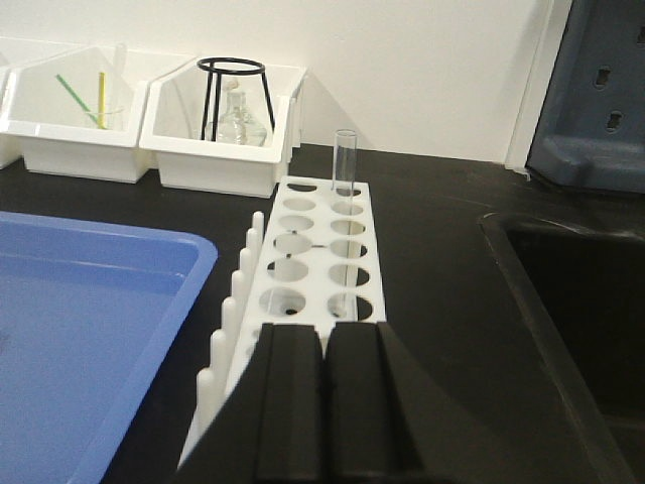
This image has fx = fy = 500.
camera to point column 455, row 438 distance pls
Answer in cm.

7.3

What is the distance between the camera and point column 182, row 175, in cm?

57.5

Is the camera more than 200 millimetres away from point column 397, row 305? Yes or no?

Yes

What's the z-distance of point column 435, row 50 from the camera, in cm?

69.8

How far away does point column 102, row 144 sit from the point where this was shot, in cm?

54.3

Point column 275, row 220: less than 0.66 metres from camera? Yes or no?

Yes

